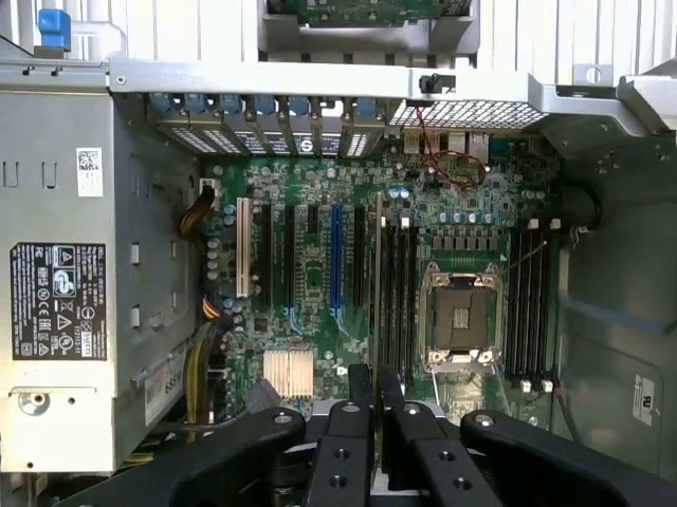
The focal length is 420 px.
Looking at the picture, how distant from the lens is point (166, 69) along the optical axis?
0.22m

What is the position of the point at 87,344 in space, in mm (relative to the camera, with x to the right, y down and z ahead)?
(-137, 48, 227)

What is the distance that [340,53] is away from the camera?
38.5 cm

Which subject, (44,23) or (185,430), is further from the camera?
(185,430)

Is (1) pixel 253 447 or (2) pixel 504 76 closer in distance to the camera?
(1) pixel 253 447

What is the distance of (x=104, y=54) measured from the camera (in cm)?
24.6

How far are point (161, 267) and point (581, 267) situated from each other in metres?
0.34

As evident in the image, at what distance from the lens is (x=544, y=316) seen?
1.254 feet

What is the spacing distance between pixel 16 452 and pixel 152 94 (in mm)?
212

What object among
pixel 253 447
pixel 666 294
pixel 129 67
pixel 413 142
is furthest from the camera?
pixel 413 142

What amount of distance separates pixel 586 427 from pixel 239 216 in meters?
0.34

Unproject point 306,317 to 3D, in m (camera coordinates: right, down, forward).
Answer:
(-0.028, 0.053, 0.374)

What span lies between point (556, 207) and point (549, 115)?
0.501ft

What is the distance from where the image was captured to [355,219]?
0.37m

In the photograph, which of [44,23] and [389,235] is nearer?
[44,23]

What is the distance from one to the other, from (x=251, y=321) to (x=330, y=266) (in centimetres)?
8.6

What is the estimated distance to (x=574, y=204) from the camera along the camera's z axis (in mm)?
361

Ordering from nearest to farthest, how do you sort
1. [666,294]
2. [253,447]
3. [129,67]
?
[253,447]
[129,67]
[666,294]

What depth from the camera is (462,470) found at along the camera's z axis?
0.253ft

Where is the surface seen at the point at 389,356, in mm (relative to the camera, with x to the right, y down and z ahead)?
(47, 89, 377)

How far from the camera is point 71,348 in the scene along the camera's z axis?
22.6 cm

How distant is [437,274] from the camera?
375 mm

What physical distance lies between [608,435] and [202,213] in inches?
13.94
